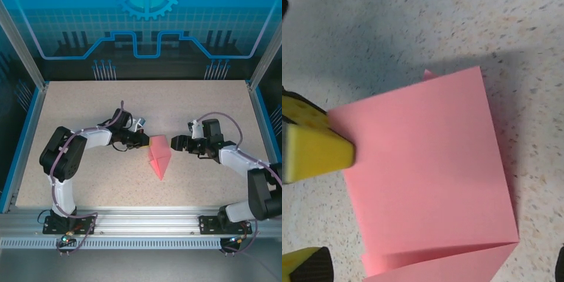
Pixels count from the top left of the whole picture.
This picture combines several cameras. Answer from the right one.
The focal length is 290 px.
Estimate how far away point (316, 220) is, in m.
0.32
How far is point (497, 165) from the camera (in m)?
0.16
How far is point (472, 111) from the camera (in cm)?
16.1
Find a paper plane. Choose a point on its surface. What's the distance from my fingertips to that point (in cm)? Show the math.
Where the fingertips would meet: at (443, 261), depth: about 9.3 cm
Paper plane: at (424, 173), depth: about 17.1 cm
Forward = object depth - fingertip depth = 17.1 - 9.3 = 7.8 cm
Right of the fingertips: about -1.1 cm
Down from the fingertips: about -2.4 cm
Distance = sqrt(forward^2 + right^2 + down^2) = sqrt(7.8^2 + (-1.1)^2 + (-2.4)^2) = 8.2 cm
